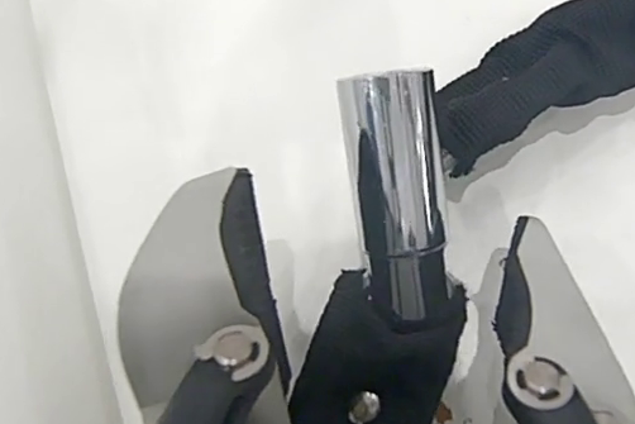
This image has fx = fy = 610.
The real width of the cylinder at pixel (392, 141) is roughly 0.018 m.
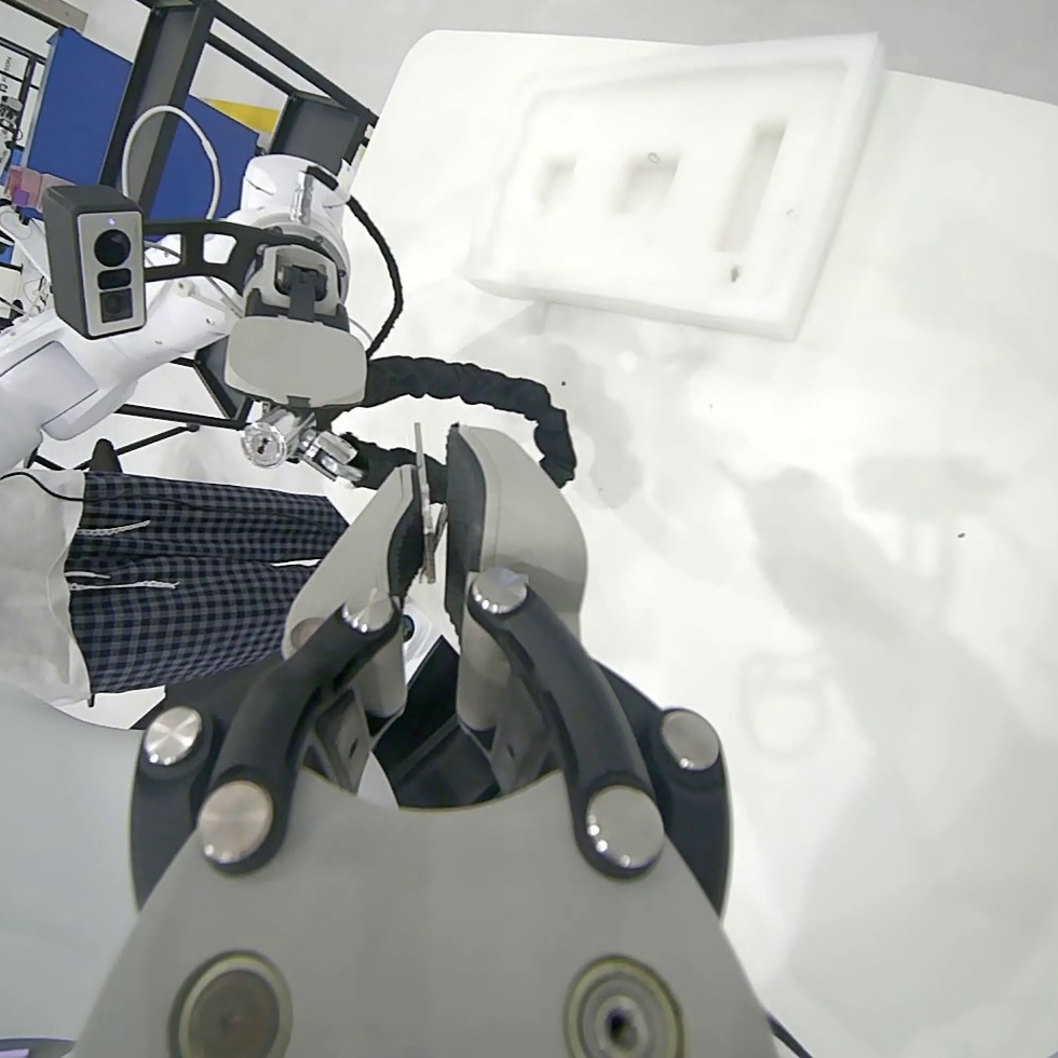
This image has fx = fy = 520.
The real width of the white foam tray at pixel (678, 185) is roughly 0.214 m.
